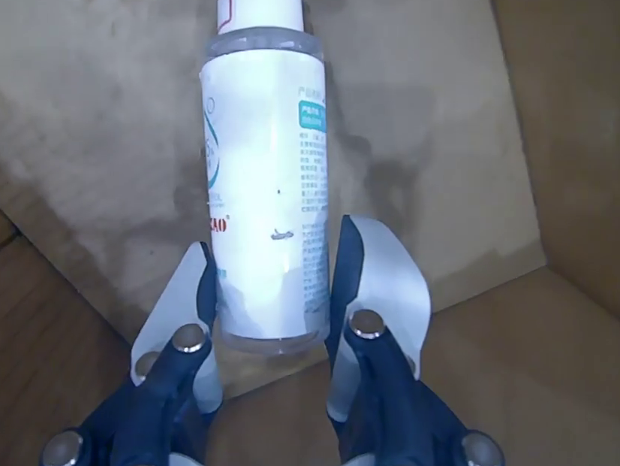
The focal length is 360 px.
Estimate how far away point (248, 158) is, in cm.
9.2
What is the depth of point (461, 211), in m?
0.170
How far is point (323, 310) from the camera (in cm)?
10.6
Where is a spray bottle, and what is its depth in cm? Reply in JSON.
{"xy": [264, 79], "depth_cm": 8.7}
